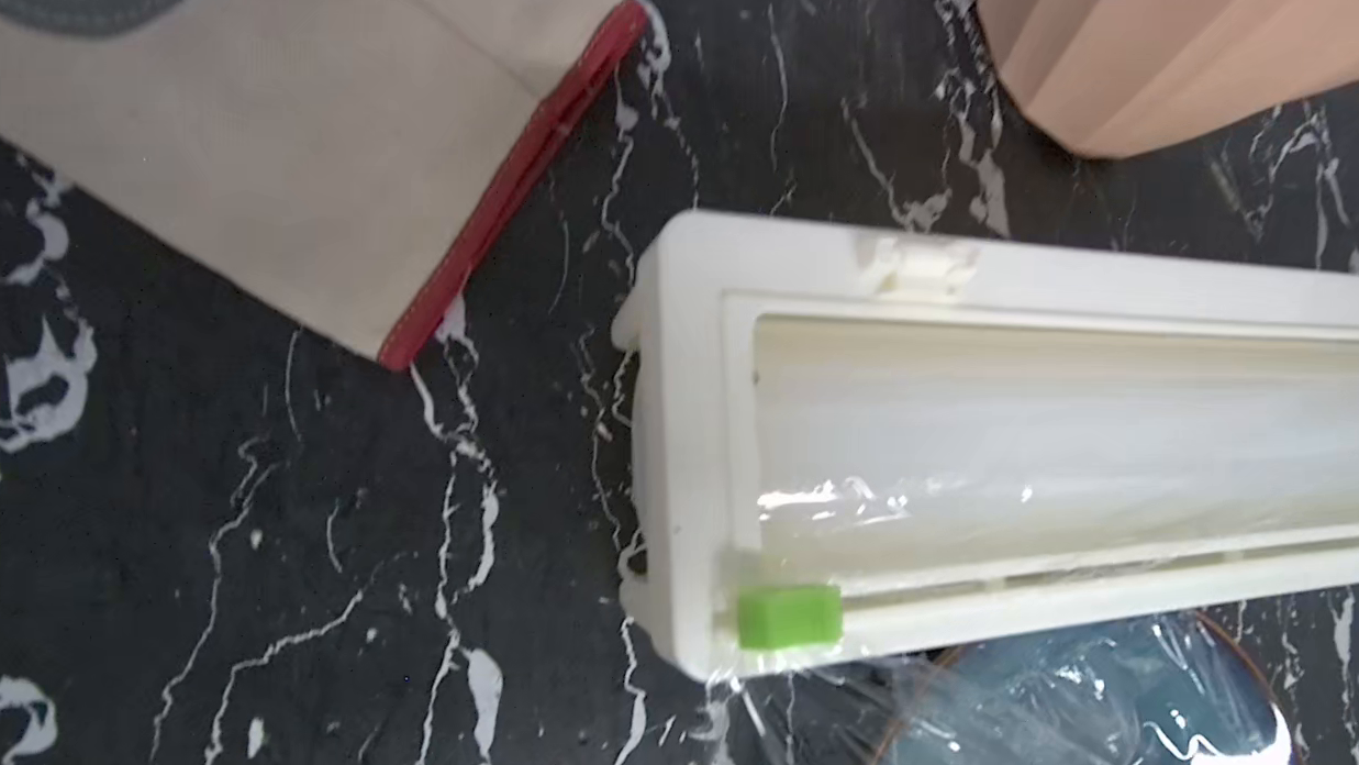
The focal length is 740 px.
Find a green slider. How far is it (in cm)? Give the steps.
Position in the image: (786, 616)
Opposite edges: (737, 620), (841, 615)
Size in pixels = √((841 − 737)² + (620 − 615)²) = 104 px
Real size ≈ 2.1 cm
Distance from the camera = focal length × real size ÷ size in pixels = 740 × 2.1 ÷ 104 = 14.9 cm
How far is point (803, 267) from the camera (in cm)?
16.3
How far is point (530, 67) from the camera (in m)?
0.21
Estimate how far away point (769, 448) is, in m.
0.16
